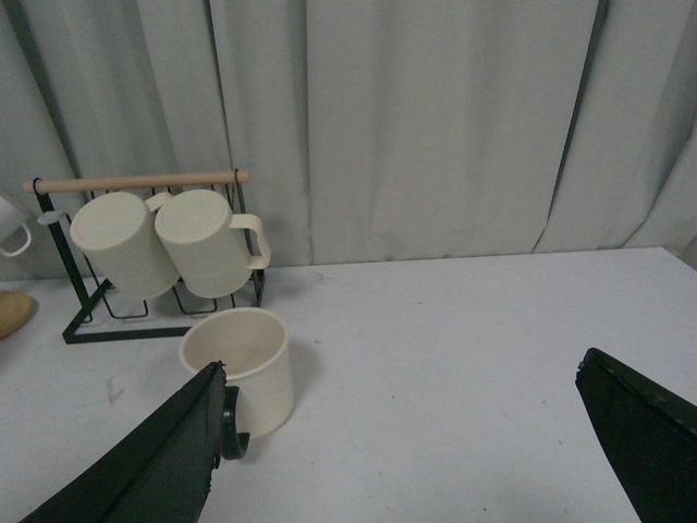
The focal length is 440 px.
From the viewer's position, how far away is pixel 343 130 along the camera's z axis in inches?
20.20

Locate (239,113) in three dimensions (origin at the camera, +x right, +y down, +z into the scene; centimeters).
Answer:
(-12.6, -17.5, 49.4)

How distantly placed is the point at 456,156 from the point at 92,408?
19.51 inches

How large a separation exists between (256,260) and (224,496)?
0.237 metres

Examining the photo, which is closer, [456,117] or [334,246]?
[456,117]

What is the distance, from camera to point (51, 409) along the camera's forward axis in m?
0.425

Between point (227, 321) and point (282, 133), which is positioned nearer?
point (227, 321)

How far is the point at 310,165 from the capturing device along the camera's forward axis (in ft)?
1.762

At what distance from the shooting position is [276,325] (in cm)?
40.0

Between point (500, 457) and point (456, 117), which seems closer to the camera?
point (500, 457)

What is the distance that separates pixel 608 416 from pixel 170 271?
1.509ft

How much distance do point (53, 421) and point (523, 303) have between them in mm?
538

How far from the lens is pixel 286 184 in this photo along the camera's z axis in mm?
556

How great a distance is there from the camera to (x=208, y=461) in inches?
3.50

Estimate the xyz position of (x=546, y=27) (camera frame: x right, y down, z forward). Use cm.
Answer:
(21.2, -25.6, 46.1)

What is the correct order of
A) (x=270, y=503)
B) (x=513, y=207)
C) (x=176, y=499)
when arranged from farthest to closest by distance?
1. (x=513, y=207)
2. (x=270, y=503)
3. (x=176, y=499)

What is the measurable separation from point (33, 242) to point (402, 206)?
0.509m

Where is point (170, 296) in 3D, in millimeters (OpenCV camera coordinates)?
(-233, 39, 564)

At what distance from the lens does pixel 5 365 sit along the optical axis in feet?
1.583

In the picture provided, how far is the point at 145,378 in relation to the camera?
0.458 metres

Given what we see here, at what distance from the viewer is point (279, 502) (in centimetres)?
33.7

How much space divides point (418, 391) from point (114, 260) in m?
0.328

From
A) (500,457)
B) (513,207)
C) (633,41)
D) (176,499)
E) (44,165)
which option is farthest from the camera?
(513,207)
